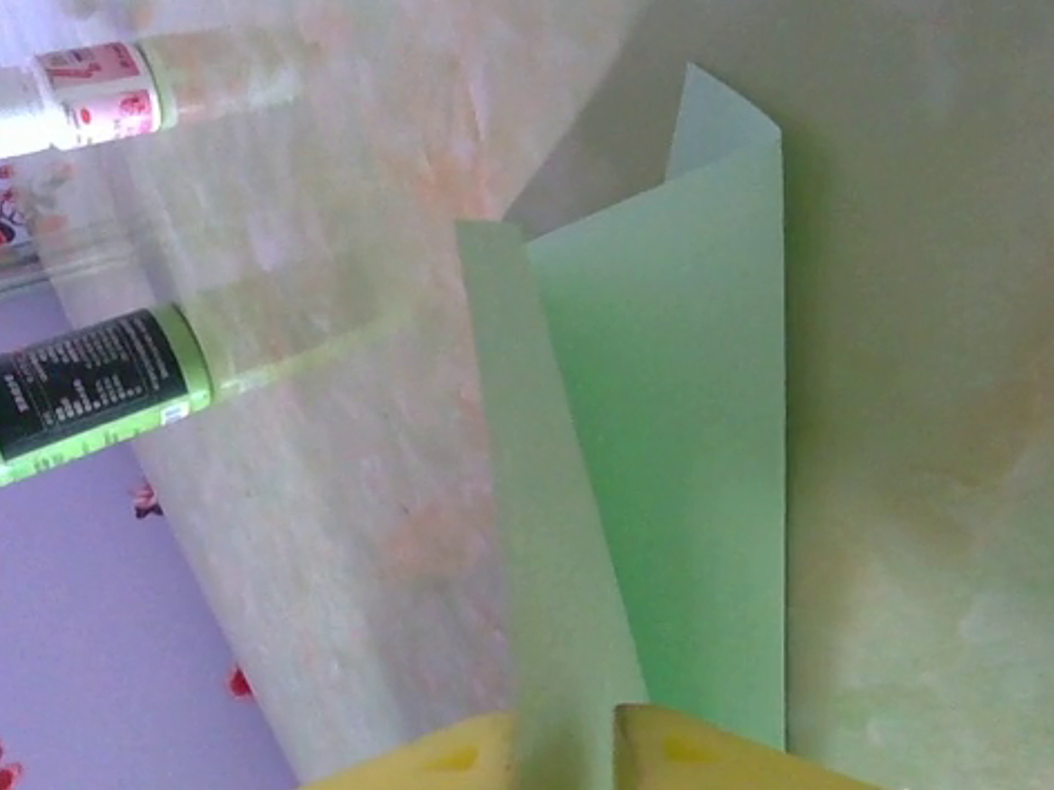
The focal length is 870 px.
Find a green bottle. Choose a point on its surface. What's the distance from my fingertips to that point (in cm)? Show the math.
Where the fingertips would meet: at (569, 748), depth ≈ 9.3 cm
Green bottle: at (14, 416), depth ≈ 33.0 cm
Forward = object depth - fingertip depth = 33.0 - 9.3 = 23.7 cm
Right of the fingertips ≈ -20.8 cm
Down from the fingertips ≈ -3.3 cm
Total distance = sqrt(forward^2 + right^2 + down^2) = sqrt(23.7^2 + (-20.8)^2 + (-3.3)^2) = 31.7 cm
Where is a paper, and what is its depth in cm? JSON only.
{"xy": [664, 288], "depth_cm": 11.5}
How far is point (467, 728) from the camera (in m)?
0.085
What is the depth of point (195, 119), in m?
0.265
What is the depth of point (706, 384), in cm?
11.7
